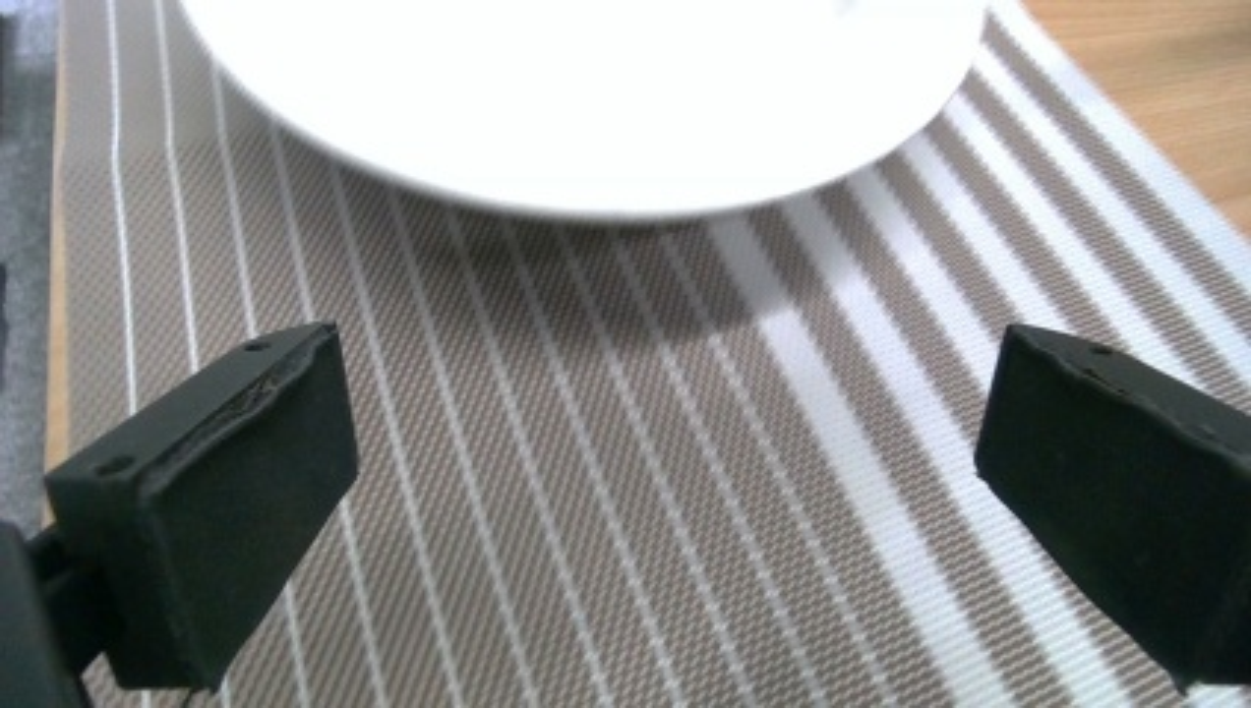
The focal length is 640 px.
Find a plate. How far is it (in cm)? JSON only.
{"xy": [579, 110], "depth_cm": 17.6}
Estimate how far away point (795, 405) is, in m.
0.149
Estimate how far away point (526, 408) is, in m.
0.143
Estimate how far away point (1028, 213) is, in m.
0.181
